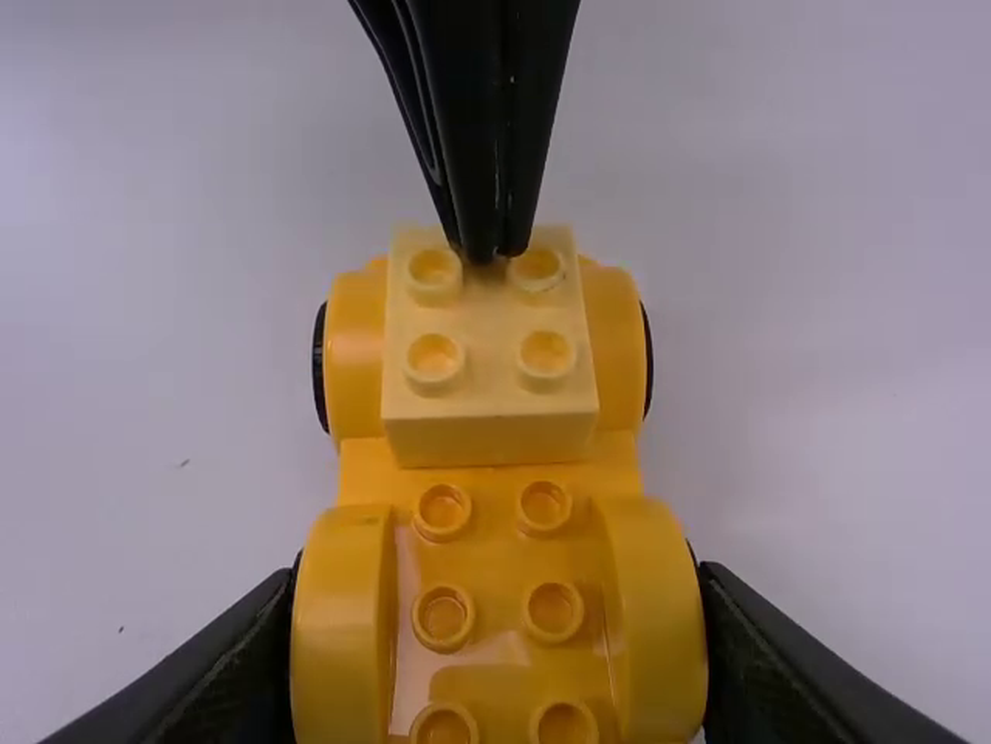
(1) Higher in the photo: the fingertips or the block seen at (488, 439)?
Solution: the block seen at (488, 439)
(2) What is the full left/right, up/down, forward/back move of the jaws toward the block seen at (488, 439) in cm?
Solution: 0.2cm left, 2.4cm up, 0.9cm forward
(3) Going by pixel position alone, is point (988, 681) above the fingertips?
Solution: no
